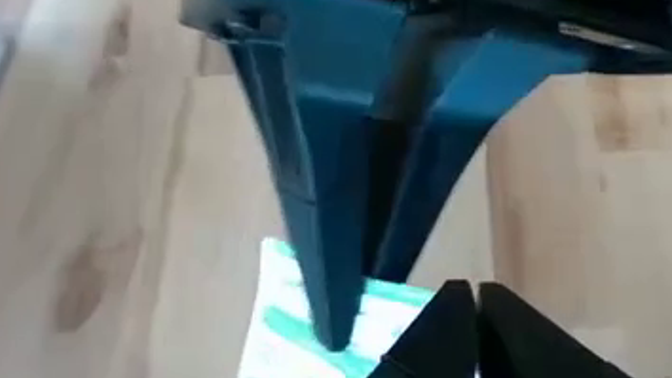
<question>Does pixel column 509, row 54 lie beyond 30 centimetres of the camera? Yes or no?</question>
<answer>No</answer>
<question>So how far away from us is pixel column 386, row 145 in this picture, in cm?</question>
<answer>Roughly 13.2 centimetres.</answer>
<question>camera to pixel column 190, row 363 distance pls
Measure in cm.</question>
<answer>I'd estimate 22.1 centimetres.</answer>
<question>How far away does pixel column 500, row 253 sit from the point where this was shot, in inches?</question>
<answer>Depth: 8.5 inches.</answer>
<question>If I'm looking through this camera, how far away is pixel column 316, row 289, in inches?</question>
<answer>Somewhere near 5.1 inches.</answer>
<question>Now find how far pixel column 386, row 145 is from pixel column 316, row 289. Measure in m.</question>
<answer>Looks like 0.034 metres.</answer>
